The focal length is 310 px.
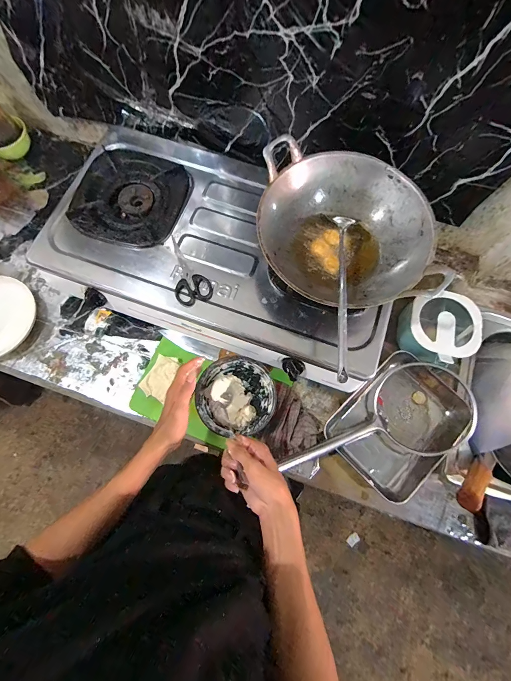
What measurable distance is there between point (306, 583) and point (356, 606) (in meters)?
1.062

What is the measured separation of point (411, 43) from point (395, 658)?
1682mm

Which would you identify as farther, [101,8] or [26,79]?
[26,79]

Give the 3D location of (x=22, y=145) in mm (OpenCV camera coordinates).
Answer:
(-584, -490, 769)

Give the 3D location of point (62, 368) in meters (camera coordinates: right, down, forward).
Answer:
(-0.407, 0.060, 0.648)

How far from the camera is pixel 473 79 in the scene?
17.13 inches

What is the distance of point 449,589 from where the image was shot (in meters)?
1.134

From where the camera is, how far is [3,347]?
25.05 inches

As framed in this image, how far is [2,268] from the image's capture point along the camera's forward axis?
2.299ft

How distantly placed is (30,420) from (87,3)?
1382 mm

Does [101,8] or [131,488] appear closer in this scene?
[131,488]

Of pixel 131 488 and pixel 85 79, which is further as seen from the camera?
pixel 85 79

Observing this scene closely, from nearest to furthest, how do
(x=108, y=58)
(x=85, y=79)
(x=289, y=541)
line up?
(x=289, y=541) → (x=108, y=58) → (x=85, y=79)

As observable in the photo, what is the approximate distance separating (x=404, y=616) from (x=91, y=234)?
1.612 metres

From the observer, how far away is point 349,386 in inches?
24.74

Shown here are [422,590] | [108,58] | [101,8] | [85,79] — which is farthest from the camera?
[422,590]

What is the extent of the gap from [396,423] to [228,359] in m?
0.364

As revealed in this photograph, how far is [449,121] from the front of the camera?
0.490m

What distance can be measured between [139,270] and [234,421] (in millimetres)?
342

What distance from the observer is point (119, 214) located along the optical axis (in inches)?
24.95

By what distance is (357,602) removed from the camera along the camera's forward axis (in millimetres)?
1140

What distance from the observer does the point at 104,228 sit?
0.613 meters

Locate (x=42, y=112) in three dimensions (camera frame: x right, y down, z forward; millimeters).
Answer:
(-521, -558, 750)
